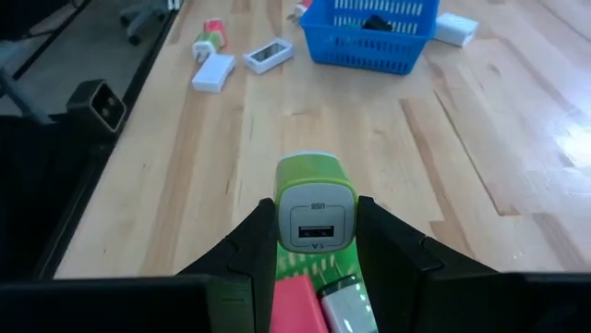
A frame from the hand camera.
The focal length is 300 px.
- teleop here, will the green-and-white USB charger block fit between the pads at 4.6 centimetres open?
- yes
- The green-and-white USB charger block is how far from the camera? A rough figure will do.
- around 10 centimetres
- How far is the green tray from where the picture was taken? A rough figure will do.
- around 20 centimetres
